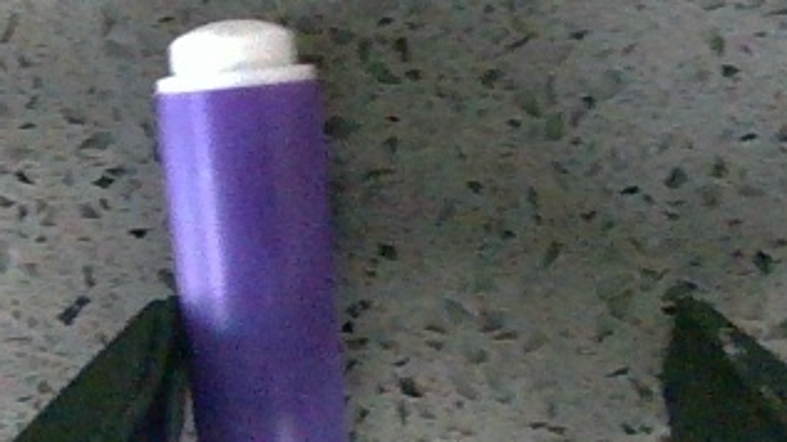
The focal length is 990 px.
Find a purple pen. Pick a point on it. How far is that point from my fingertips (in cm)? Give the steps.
Where the fingertips would meet: at (411, 342), depth ≈ 10.2 cm
Purple pen: at (239, 100), depth ≈ 9.1 cm
Ahead = object depth - fingertip depth = 9.1 - 10.2 = -1.1 cm
Right of the fingertips ≈ -1.7 cm
Down from the fingertips ≈ -2.4 cm
Distance = √(ahead² + right² + down²) = √((-1.1)² + (-1.7)² + (-2.4)²) = 3.1 cm
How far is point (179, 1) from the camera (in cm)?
10.5
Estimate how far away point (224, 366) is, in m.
0.10
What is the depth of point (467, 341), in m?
0.11
